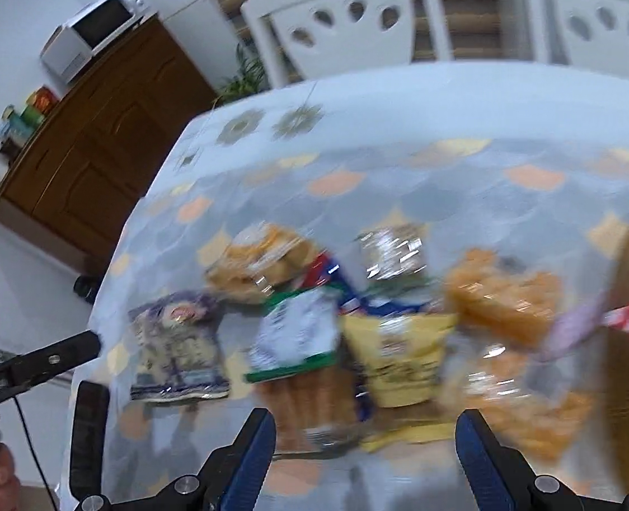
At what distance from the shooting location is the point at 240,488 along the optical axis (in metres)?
0.073

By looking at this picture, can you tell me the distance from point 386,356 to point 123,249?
436 millimetres

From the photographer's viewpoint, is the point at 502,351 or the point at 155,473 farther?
the point at 155,473

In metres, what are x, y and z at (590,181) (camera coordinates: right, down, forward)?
(0.244, -0.084, 0.237)

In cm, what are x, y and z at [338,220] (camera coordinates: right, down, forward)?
(2.1, -3.2, 31.5)

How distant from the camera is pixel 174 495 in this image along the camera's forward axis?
2.50 inches

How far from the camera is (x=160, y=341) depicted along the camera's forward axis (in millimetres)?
278

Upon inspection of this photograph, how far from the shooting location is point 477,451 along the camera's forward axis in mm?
79

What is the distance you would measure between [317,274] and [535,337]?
0.158 meters

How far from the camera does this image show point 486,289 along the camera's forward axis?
0.193 meters

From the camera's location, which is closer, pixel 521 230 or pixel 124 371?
pixel 521 230

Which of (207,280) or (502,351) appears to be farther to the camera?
(207,280)

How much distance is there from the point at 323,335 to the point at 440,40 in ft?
1.935

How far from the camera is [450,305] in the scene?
20.8 centimetres

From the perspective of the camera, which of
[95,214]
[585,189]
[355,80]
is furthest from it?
[95,214]

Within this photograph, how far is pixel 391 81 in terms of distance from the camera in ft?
1.434

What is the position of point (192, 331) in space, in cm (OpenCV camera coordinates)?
(-10.7, 6.2, 28.2)

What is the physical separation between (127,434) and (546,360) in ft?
1.307

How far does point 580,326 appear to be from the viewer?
0.603 feet

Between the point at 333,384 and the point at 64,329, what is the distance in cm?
162.7

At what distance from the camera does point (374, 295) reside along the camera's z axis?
0.256 meters

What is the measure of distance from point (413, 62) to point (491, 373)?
0.610 meters

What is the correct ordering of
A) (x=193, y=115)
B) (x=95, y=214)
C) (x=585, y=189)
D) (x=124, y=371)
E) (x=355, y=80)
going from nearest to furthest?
(x=585, y=189)
(x=124, y=371)
(x=355, y=80)
(x=95, y=214)
(x=193, y=115)
